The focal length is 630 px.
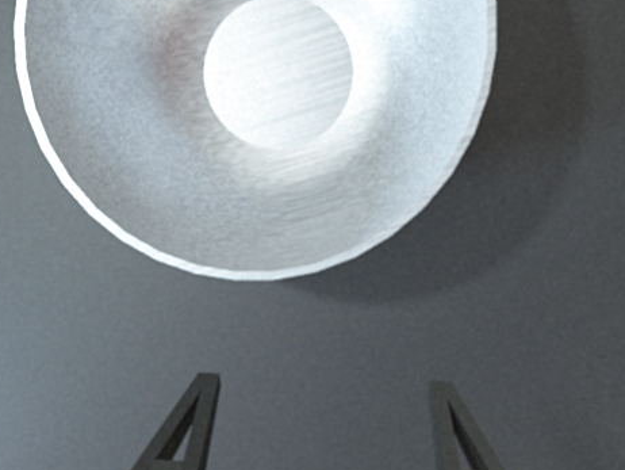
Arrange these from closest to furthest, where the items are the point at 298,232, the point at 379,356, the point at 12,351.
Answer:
the point at 298,232
the point at 379,356
the point at 12,351

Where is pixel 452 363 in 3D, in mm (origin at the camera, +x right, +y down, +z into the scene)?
(67, 62, 301)

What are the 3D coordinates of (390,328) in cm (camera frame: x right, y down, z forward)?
(3.8, 4.5, 30.3)

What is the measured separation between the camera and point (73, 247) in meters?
0.32

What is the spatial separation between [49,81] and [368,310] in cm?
17.1

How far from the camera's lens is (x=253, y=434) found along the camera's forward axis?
0.31 metres

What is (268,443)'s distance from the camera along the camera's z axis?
0.31m

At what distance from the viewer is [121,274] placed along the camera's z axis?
0.32m

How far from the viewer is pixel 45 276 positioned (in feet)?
1.05

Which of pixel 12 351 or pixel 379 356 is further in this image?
pixel 12 351

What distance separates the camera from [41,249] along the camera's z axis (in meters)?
0.32

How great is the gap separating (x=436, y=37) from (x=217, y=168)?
0.374 feet

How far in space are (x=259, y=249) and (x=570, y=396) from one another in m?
0.16

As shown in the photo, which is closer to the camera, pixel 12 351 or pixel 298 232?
pixel 298 232

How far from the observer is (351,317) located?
305mm

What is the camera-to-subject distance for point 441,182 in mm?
225

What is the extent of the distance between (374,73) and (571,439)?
0.643 feet

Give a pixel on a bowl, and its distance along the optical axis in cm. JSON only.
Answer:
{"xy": [255, 109], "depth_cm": 29.9}
